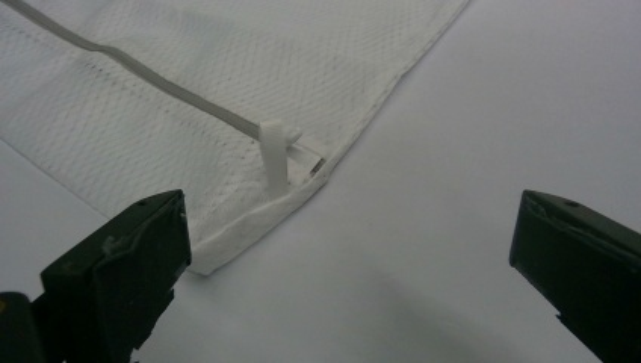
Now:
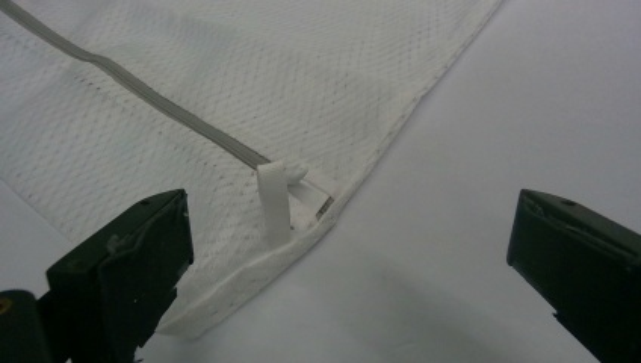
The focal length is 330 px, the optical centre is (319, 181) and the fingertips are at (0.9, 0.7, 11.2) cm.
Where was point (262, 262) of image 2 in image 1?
[263, 210]
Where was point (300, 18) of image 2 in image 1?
[292, 11]
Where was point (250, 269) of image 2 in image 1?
[253, 216]
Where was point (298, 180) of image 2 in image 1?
[294, 143]
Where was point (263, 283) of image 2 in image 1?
[265, 230]
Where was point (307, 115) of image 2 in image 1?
[301, 93]
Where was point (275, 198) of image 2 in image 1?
[275, 153]
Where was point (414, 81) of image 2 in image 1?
[395, 62]
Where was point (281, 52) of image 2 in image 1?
[276, 40]
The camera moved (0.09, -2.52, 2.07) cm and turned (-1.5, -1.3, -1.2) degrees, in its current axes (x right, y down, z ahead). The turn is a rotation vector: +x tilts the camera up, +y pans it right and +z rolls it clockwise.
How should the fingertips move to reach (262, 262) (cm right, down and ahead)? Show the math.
Match in image 1: (263, 210)
Lens distortion: small
Without the rotation = (263, 210) rotated by (1.5, 1.3, 1.2) degrees = (270, 200)
Disparity in y = 200 - 262 = -62 px
Pixels from centre = 200 - 181 = 19 px
Depth = (focal length * move down - pixels from centre * move ahead) / disparity = (330 * (-2.52) - 19 * 2.07) / (-62) = (-831.6 - 39.33) / (-62) = -870.93 / (-62) = 14.0 cm
Right of the camera = (x - centre x) * depth / focal length = (262 - 319) * 14.0 / 330 = -2.4 cm
Down from the camera = (y - centre y) * depth / focal length = (262 - 181) * 14.0 / 330 = 3.4 cm
Offset = (right, down, depth) - fingertips = (-2.4, 3.4, 14.0) - (0.9, 0.7, 11.2) = (-3.3, 2.7, 2.8) cm
Between the fingers? no
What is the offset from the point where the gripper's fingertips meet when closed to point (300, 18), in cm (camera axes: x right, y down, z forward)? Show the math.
Match in image 1: (292, 11)
Lens distortion: small
Without the rotation = (292, 11) rotated by (1.5, 1.3, 1.2) degrees = (303, 0)
Disparity in y = 0 - 18 = -18 px
Pixels from centre = 0 - 181 = -181 px
Depth = (focal length * move down - pixels from centre * move ahead) / disparity = (330 * (-2.52) - (-181) * 2.07) / (-18) = (-831.6 - (-374.67)) / (-18) = -456.93 / (-18) = 25.4 cm
Right of the camera = (x - centre x) * depth / focal length = (300 - 319) * 25.4 / 330 = -1.5 cm
Down from the camera = (y - centre y) * depth / focal length = (18 - 181) * 25.4 / 330 = -12.5 cm
Offset = (right, down, depth) - fingertips = (-1.5, -12.5, 25.4) - (0.9, 0.7, 11.2) = (-2.4, -13.2, 14.2) cm
Between the fingers? no
